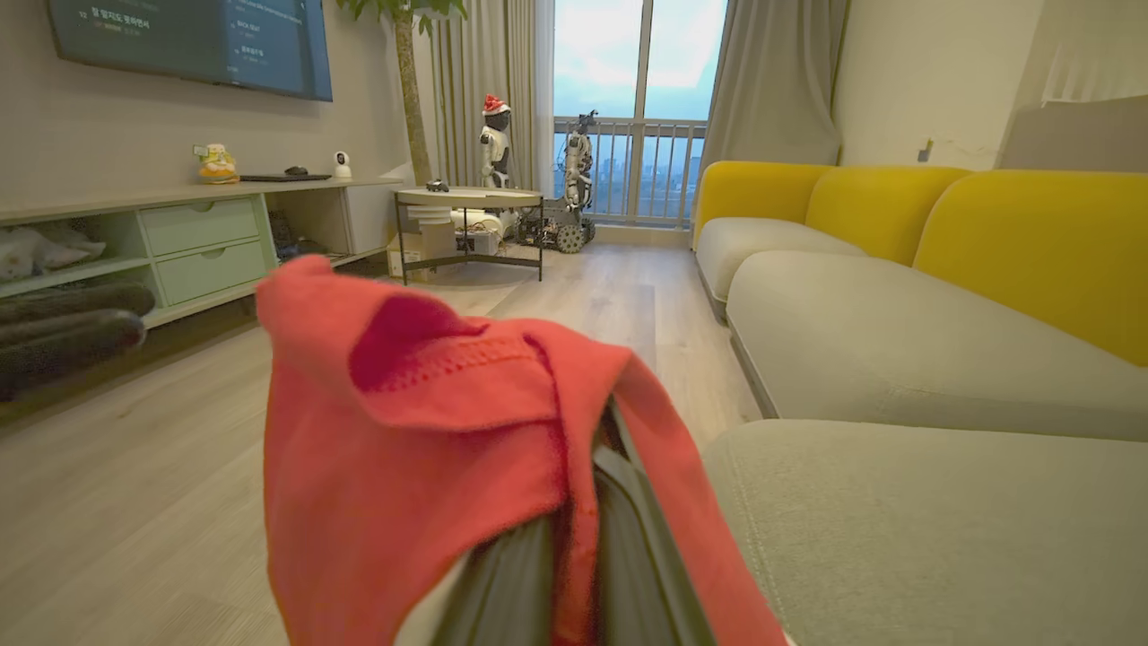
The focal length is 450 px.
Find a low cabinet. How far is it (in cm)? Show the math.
Location: (196, 243)
Endpoints: (193, 186), (209, 306)
Apparent size = sqrt((209 - 193)^2 + (306 - 186)^2) = 121 px
Actual size ≈ 38.3 cm
Distance from the camera = focal length * actual size / apparent size = 450 * 38.3 / 121 = 142.4 cm
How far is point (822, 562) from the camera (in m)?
0.33
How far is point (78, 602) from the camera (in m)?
0.64
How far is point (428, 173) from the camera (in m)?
2.90
